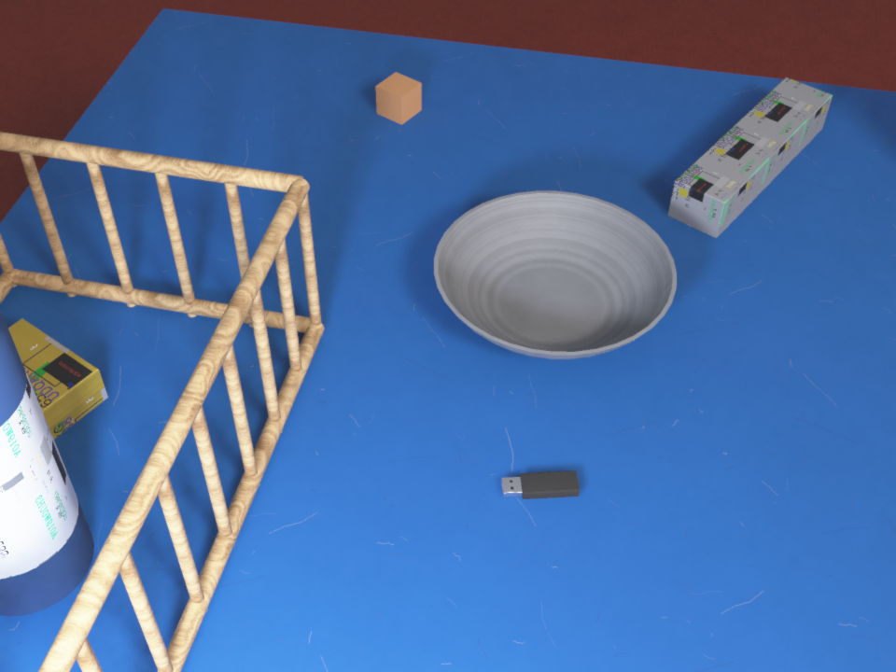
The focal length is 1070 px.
Depth reading at the USB stick located at (541,485)?
About 67.5 cm.
what is distance of the box located at (749,157) to the camera
Its depth is about 86.8 cm.
How far into the scene is the bowl located at (554,273), counting from the camera?
The bowl located at (554,273) sits about 81.7 cm away.
What depth would a depth sensor at the camera report for the cube located at (399,98)?
The cube located at (399,98) sits about 93.8 cm away.
Distance, the USB stick located at (541,485) to the box located at (749,157)?
Straight line: 35.7 cm.
The point at (872,51) is further than the point at (693,536) by how much?
Around 151.9 cm deeper.
